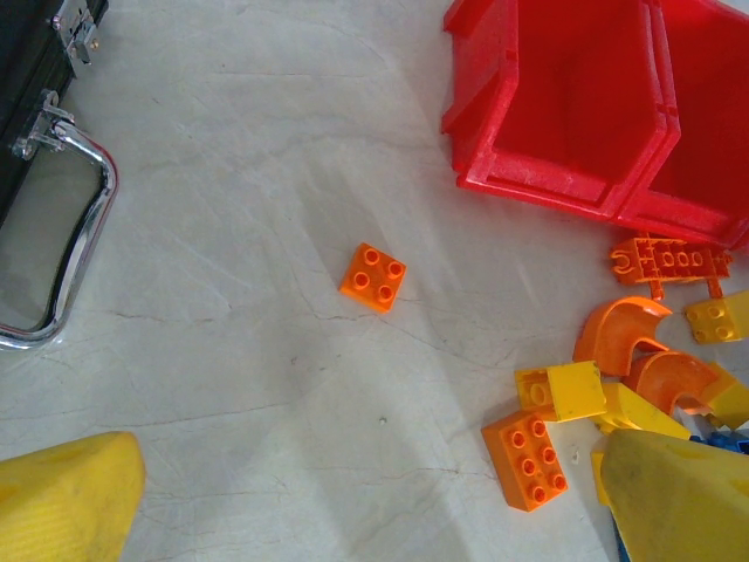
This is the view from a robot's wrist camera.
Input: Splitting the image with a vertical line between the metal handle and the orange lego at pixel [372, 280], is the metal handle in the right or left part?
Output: left
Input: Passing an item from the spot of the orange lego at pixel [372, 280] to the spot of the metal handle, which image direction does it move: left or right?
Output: left
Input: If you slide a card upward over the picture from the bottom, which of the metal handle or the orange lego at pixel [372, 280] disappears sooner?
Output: the orange lego
